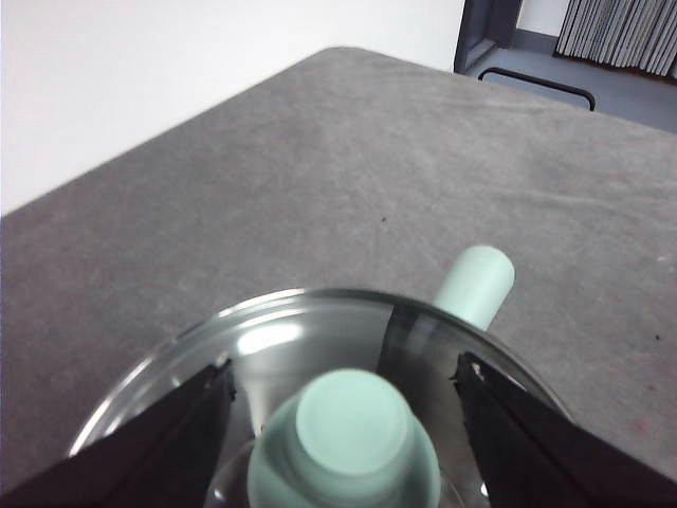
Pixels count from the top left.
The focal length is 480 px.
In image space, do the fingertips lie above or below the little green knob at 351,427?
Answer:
Above.
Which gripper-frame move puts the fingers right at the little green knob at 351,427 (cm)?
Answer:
0.0 cm right; 0.4 cm down; 1.6 cm back.
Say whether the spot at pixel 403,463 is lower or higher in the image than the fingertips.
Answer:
Lower.
